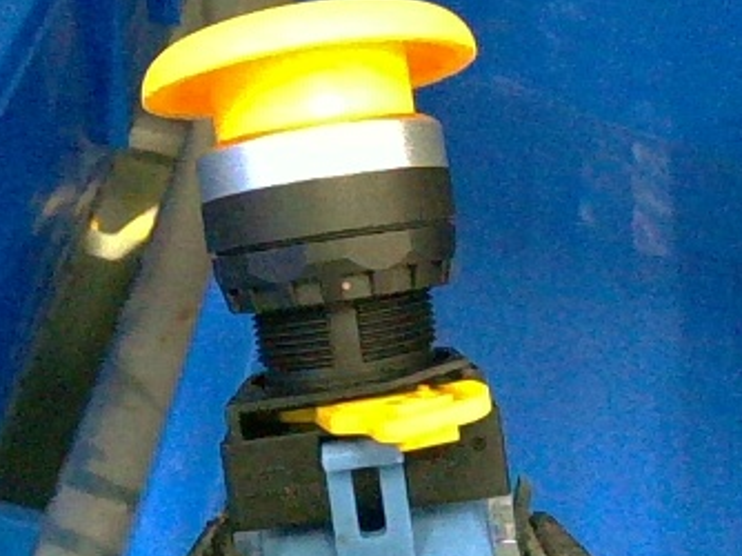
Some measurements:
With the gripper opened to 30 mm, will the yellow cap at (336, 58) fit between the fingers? Yep.
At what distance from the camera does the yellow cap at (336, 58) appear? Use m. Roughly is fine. 0.09 m.
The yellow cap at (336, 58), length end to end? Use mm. 34 mm.
